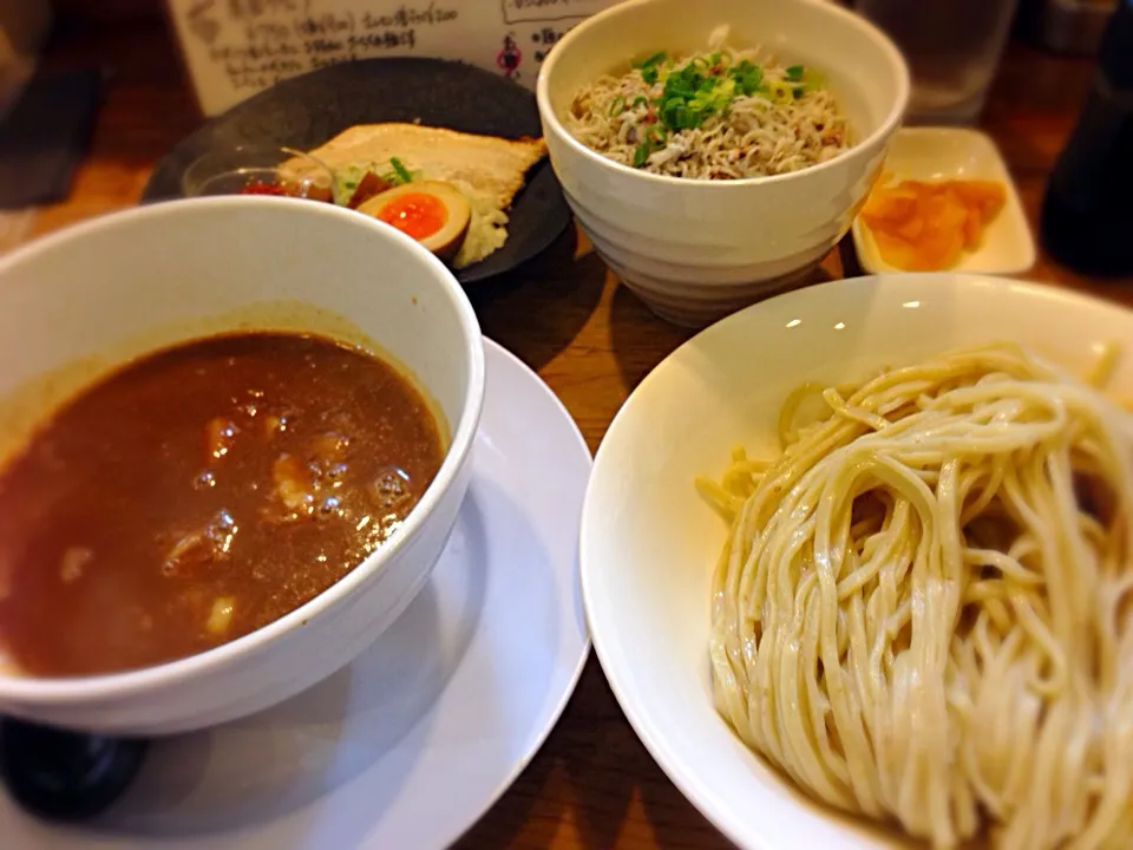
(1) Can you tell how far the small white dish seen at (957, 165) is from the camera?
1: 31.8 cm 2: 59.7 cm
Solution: 2
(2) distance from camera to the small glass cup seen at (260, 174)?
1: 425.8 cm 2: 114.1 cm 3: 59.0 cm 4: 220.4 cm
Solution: 3
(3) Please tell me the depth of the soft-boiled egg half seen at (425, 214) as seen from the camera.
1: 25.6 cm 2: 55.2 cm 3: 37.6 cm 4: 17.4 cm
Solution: 2
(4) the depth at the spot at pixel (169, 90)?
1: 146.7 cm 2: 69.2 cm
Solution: 2
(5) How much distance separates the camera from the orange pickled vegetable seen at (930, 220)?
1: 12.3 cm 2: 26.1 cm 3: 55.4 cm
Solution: 3
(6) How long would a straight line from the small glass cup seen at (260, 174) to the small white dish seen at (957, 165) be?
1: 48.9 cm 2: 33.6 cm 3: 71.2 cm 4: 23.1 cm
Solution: 2
